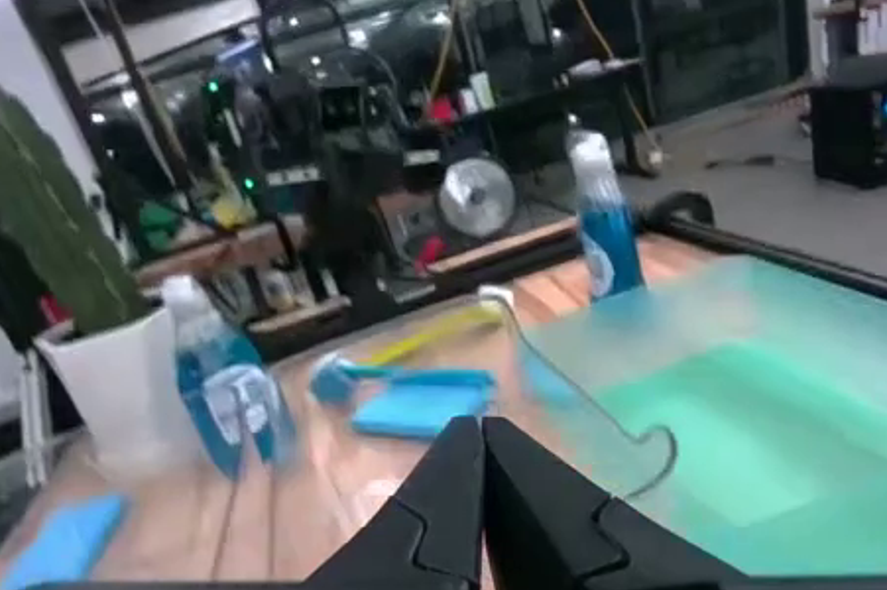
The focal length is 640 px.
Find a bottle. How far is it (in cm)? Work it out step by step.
Position in the image: (606, 231)
Opposite edges: (580, 215), (630, 206)
Size in the image = √((630 − 580)² + (215 − 206)²) = 51 px
Actual size ≈ 4.3 cm
Depth = focal length × actual size / size in the image = 640 × 4.3 / 51 = 54.0 cm
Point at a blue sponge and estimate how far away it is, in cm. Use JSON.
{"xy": [61, 555], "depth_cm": 47.4}
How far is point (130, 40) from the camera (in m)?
3.48
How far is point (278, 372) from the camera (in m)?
0.73
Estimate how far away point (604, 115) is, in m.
4.93
